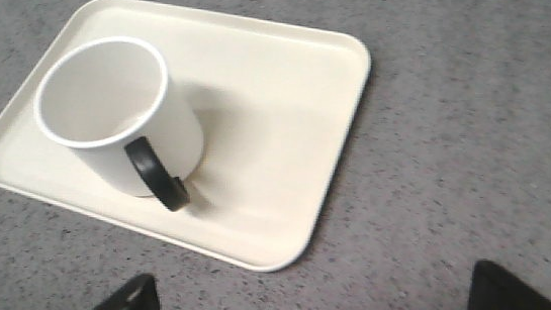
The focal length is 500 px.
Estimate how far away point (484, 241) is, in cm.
34.1
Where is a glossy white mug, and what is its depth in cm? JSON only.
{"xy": [107, 104], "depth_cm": 40.1}
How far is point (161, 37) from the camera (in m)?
0.48
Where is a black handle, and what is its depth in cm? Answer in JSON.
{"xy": [168, 188], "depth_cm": 32.7}
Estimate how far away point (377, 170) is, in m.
0.38
